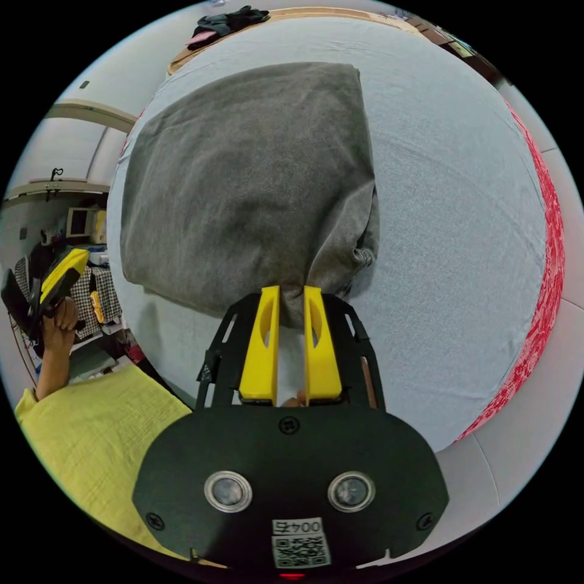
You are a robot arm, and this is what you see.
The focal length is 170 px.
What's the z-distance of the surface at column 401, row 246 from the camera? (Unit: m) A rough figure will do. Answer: 0.14 m
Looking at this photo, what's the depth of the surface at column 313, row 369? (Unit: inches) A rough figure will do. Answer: 3 in
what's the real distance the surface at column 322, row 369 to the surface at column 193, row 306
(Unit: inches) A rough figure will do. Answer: 8 in
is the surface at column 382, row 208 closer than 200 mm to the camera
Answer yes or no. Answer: yes
